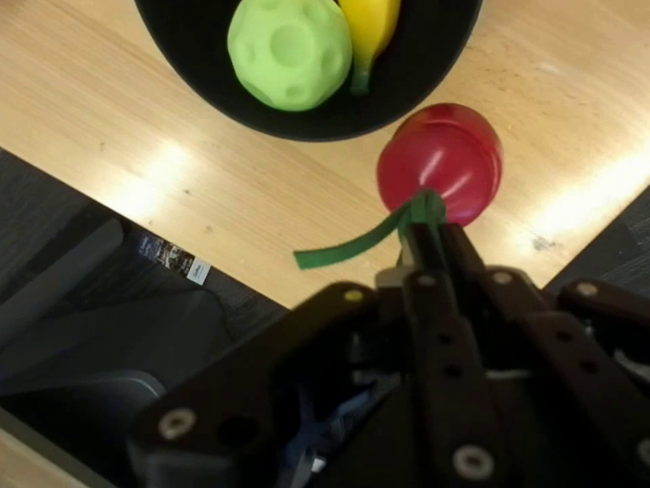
Question: Compared with the toy radish at pixel (440, 160), is the point at (52, 190) farther from the camera? Return JSON.
Answer: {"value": true}

Question: Check which of the point at (484, 43) and the point at (82, 181) is farther from the camera. Return JSON.
Answer: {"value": "point at (82, 181)"}

Question: Report the depth value at the point at (208, 289). Measure in centimeters. Return JSON.
Answer: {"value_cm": 151.8}

Question: Between the toy radish at pixel (440, 160) and the point at (269, 315), what's the distance? Measure in centimeters. Return JSON.
Answer: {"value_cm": 131.1}

Question: the depth at the point at (269, 315)? Measure in centimeters. Return JSON.
Answer: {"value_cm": 152.1}

Question: Between the point at (15, 361) and the point at (205, 28), which is at greater depth? Return JSON.
Answer: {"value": "point at (15, 361)"}

